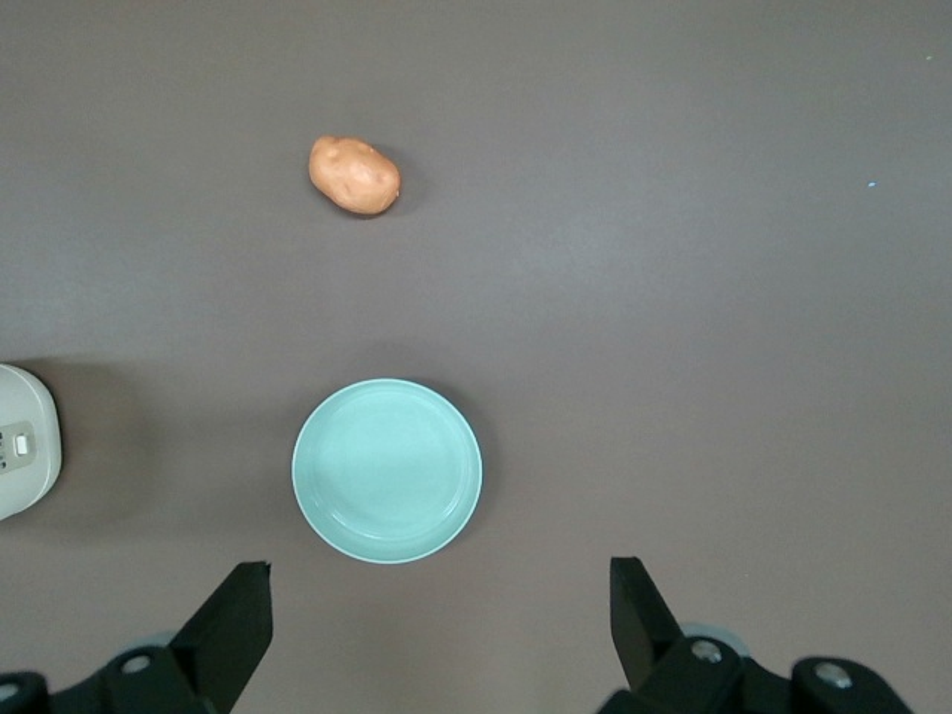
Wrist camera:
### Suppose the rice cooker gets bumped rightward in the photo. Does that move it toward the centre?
yes

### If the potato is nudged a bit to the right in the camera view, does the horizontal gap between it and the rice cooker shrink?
no

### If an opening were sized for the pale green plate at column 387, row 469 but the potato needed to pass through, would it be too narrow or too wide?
too wide

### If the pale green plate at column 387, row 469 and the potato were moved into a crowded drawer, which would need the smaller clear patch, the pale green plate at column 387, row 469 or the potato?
the potato

